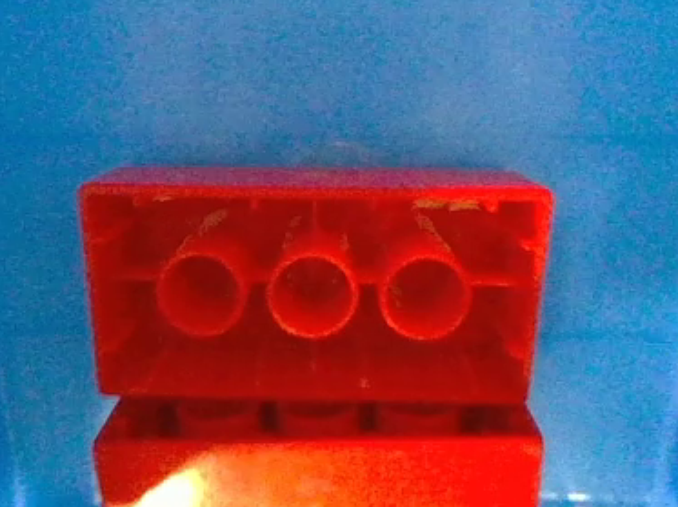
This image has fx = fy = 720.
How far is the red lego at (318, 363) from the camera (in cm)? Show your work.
Physical size ≈ 6.2 cm
Endpoints: (97, 363), (531, 363)
Size in pixels = 531 - 97 = 434 px
Depth = focal length * physical size / size in pixels = 720 * 6.2 / 434 = 10.3 cm
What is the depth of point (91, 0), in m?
0.11
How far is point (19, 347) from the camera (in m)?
0.13
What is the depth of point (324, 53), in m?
0.11
